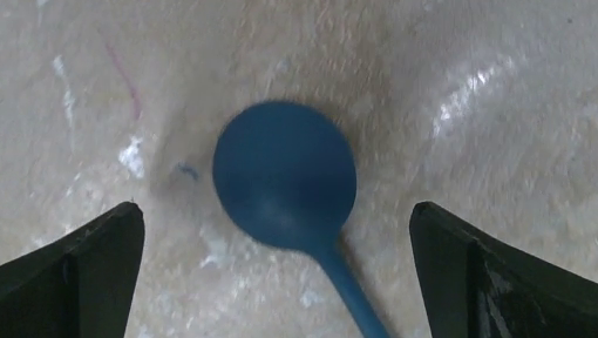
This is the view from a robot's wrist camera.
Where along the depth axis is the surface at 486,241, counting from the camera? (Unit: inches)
4.4
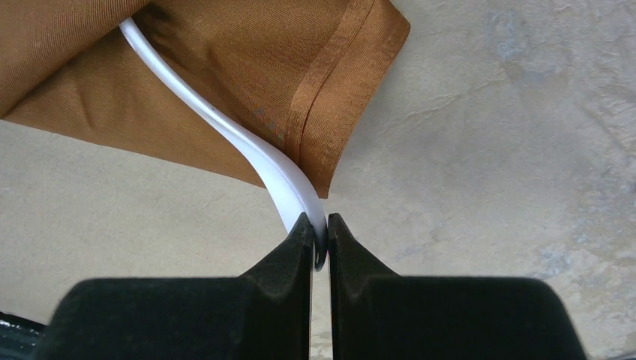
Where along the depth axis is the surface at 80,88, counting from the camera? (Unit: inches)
5.7
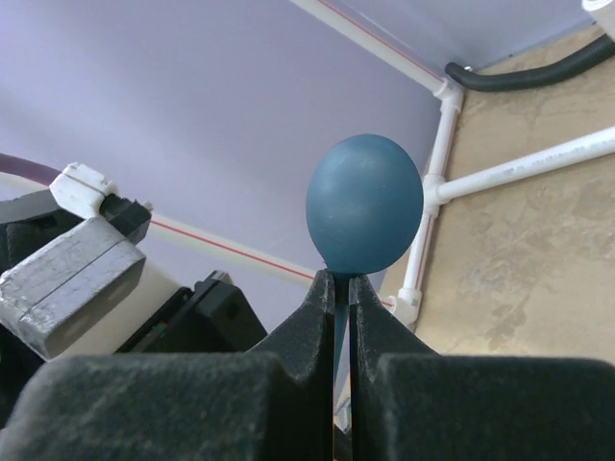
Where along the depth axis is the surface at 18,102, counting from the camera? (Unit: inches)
22.9
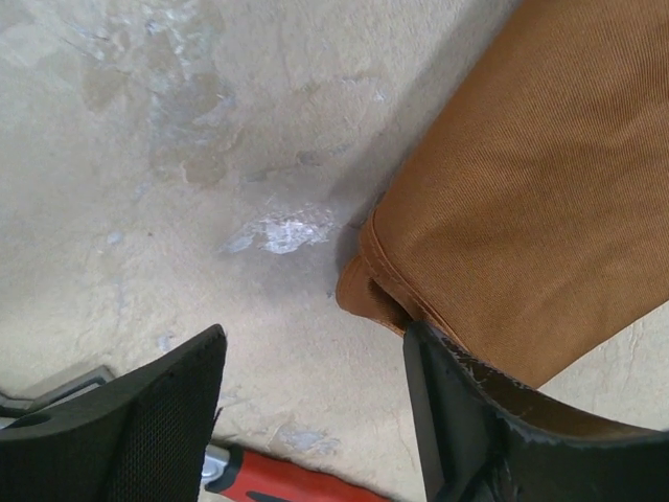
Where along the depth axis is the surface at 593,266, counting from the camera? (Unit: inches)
5.9
